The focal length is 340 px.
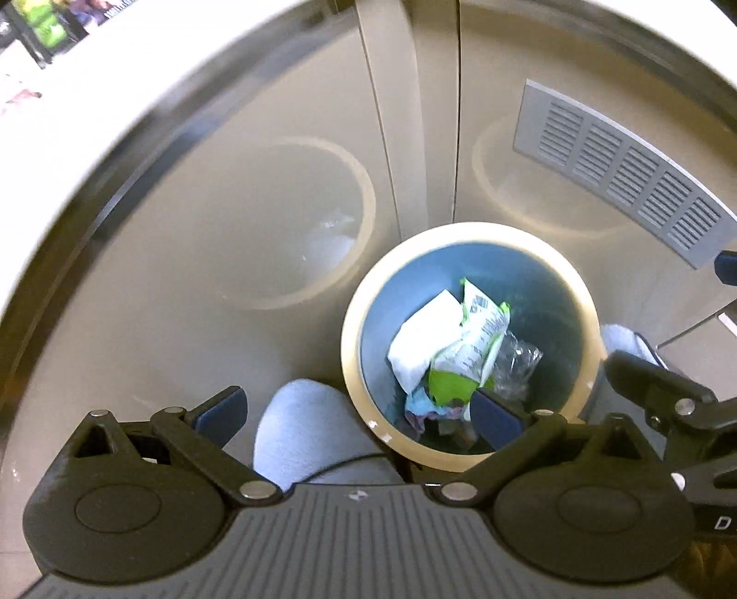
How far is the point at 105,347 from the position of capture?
16.2 cm

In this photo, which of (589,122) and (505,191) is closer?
(589,122)

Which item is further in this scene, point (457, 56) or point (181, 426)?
point (457, 56)

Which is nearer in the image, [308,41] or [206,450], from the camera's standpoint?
[206,450]

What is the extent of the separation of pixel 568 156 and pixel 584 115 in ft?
0.179

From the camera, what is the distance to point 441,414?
0.484m

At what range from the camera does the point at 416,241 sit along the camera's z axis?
0.432 meters

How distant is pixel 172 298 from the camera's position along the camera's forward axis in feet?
0.642

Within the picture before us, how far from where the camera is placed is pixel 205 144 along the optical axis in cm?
15.8

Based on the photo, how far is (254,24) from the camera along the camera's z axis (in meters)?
0.127

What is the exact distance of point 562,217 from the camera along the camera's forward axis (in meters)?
0.335

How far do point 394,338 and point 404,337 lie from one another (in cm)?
1.5

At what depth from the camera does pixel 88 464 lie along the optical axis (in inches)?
2.08

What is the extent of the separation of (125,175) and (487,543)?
0.186m

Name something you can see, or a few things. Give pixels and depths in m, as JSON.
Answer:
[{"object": "round bin", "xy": [470, 231], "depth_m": 0.412}, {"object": "metal vent grille", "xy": [622, 171], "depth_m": 0.229}, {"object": "white napkin", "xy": [424, 337], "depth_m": 0.480}]

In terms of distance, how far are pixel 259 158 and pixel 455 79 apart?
21.9 centimetres

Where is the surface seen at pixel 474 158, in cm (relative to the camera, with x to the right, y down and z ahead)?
(13.0, -17.3, 35.5)

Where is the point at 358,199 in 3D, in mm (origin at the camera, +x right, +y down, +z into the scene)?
(-4, -105, 322)
